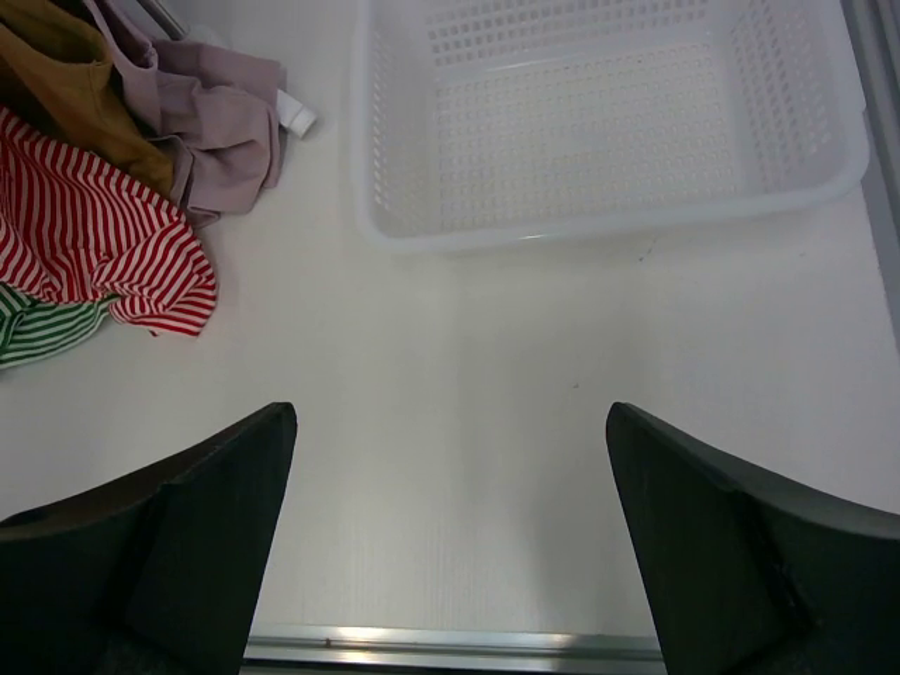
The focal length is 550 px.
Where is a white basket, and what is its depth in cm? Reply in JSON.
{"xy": [513, 120], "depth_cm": 51.8}
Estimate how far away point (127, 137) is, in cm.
50.2
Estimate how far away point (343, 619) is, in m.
0.444
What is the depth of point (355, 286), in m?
0.513
